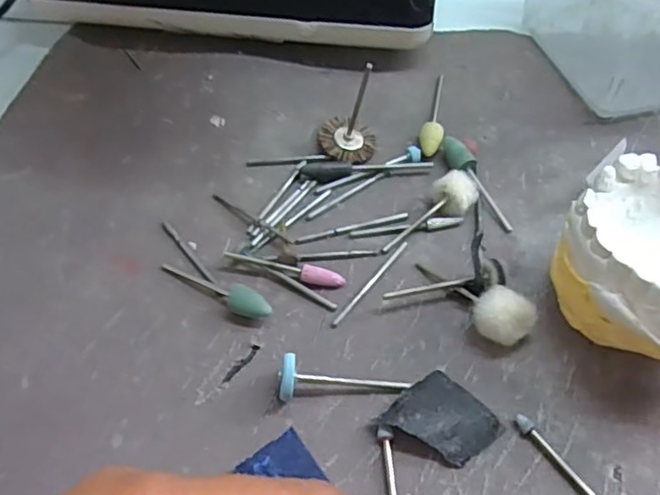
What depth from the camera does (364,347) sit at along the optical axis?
0.678ft

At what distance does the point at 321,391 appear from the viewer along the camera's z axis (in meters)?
0.196

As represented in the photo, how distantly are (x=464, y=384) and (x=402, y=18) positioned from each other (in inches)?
6.40

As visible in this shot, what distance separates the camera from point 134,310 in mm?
216

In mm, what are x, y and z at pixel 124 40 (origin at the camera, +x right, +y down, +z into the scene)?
(-104, -104, 310)

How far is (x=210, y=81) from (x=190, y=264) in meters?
0.100

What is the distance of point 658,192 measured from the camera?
19.6cm

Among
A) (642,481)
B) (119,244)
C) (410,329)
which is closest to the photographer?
(642,481)

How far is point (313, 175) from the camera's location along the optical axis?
0.251m

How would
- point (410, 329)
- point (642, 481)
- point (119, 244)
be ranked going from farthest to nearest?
point (119, 244) > point (410, 329) > point (642, 481)

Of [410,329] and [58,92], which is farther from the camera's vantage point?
[58,92]

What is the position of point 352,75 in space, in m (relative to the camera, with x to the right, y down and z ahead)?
(0.010, -0.079, 0.282)

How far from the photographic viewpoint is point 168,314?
0.214 metres

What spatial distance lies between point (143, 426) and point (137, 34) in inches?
8.19

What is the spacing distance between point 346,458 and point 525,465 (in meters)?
0.053

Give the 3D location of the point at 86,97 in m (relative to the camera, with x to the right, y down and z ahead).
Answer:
(-0.113, -0.069, 0.284)

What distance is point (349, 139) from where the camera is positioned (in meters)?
0.259

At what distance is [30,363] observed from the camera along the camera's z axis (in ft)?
0.664

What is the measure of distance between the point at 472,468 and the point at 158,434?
0.095 metres

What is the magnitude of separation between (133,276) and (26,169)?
0.248 feet

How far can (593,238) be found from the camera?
17.9cm

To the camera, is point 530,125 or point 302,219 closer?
point 302,219
